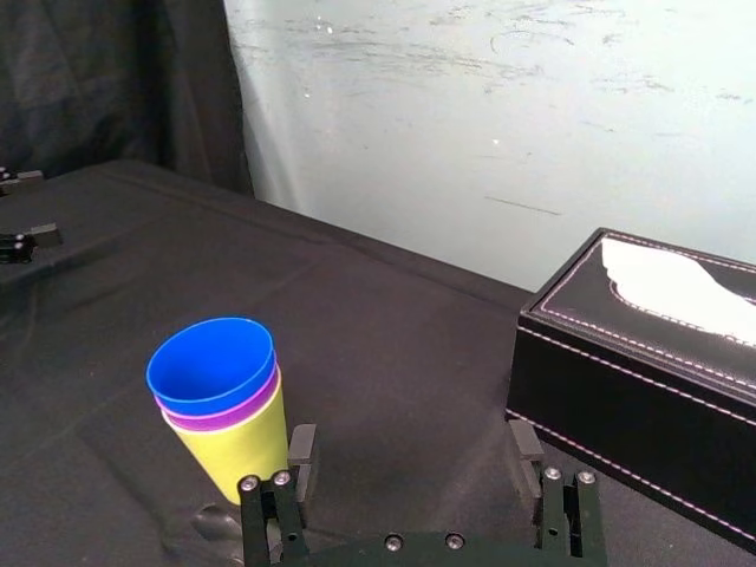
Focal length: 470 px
Can you tell how far the blue cup at [214, 365] is from the camera? Reply in plain English.
About 10.8 inches from the camera.
What's the actual width across the blue cup at [214, 365]? Reply in plain English.
It's about 2.5 inches across.
Tell me the distance from the viewpoint to the purple cup at [221, 419]. Reply in plain English.
Looks like 8.8 inches.
Straight-line distance, the blue cup at [214, 365] to the black tissue box at [644, 395]? Reply in plain English.
Somewhere around 9.3 inches.
